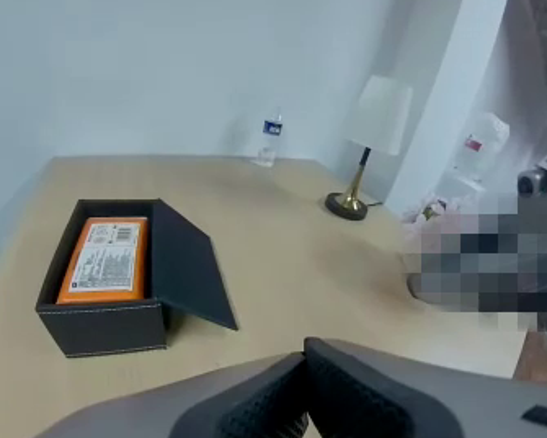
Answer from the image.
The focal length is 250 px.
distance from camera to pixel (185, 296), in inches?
Roughly 9.9 inches
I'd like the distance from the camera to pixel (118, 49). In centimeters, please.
Roughly 52.5 centimeters
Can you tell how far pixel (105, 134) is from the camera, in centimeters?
Roughly 61.9 centimeters
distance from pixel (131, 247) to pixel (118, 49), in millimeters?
Roughly 591 millimeters
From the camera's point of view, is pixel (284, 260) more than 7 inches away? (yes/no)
Yes
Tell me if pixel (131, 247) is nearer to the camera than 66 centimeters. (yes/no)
Yes
